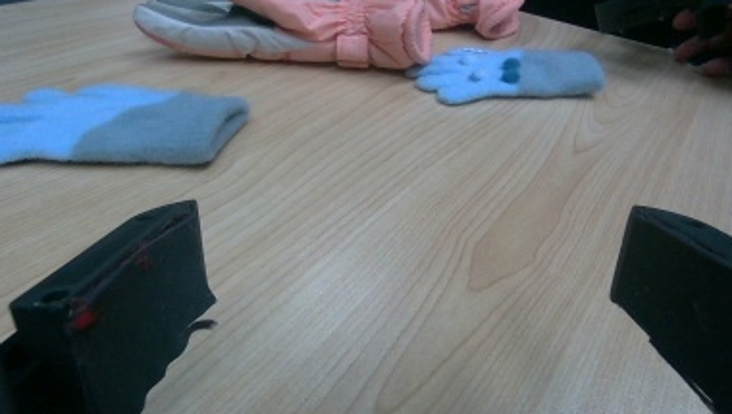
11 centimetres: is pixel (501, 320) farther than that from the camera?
Yes.
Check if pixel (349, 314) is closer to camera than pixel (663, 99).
Yes.
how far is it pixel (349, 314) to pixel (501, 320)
5.5 centimetres.
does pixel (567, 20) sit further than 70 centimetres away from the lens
No.
